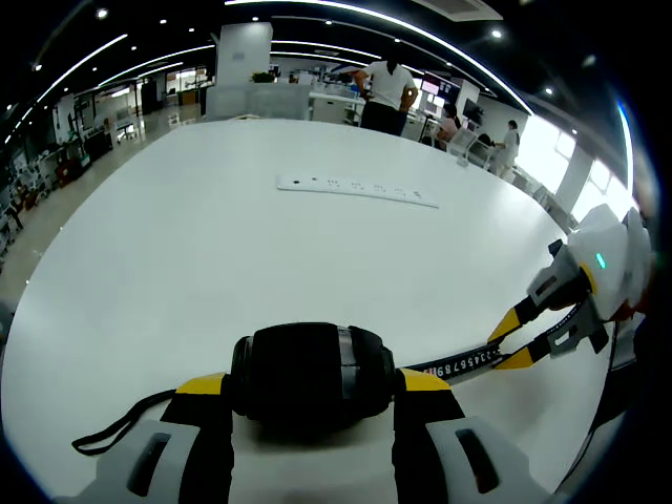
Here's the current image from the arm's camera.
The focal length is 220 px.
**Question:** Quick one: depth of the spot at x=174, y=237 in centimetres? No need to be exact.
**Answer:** 22 centimeters.

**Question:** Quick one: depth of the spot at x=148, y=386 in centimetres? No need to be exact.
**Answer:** 11 centimeters.

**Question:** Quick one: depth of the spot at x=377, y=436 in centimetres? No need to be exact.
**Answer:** 12 centimeters.

